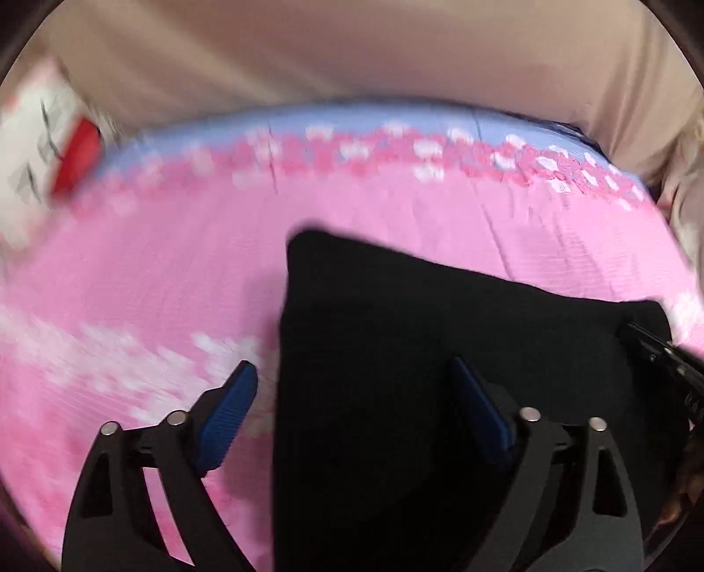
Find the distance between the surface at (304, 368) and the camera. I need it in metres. 0.125 m.
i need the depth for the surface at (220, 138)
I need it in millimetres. 311 mm.
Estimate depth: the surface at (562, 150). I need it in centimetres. 31.3 cm.
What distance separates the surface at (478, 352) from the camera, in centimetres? 13.1 cm.
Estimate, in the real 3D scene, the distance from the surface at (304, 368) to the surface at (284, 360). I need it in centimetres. 1.2 cm.
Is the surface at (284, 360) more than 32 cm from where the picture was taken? Nope.
